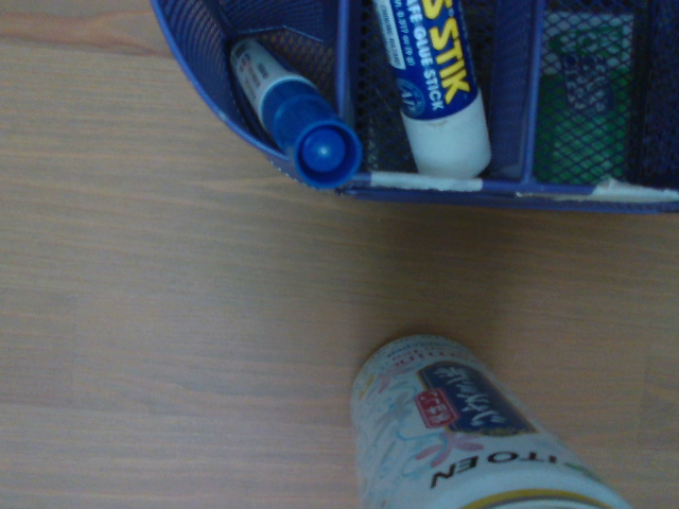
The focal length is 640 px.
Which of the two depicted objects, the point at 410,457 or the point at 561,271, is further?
the point at 561,271

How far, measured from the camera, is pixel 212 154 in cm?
25.2

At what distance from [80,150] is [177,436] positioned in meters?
0.120

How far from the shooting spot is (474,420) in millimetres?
172

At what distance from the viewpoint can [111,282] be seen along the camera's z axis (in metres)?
0.256

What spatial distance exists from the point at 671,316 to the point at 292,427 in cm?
16.0

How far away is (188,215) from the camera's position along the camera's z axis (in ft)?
0.834

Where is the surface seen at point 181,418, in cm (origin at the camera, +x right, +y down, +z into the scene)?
(-6.4, 6.6, 26.2)

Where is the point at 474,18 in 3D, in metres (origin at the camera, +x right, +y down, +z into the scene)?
(0.046, -0.081, 0.221)

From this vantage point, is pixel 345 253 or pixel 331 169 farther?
pixel 345 253

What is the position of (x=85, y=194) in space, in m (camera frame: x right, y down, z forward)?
(-0.099, -0.024, 0.252)

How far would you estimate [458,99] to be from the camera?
0.579ft

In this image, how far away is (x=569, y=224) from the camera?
25.8 centimetres

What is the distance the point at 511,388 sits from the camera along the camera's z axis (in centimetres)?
26.3

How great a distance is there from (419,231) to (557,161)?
0.058m

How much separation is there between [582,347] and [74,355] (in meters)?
0.204

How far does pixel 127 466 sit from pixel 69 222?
0.101 metres

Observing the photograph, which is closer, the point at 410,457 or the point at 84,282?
the point at 410,457

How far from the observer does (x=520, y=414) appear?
178mm

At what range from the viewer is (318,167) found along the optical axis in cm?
14.8

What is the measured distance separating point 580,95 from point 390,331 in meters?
0.115
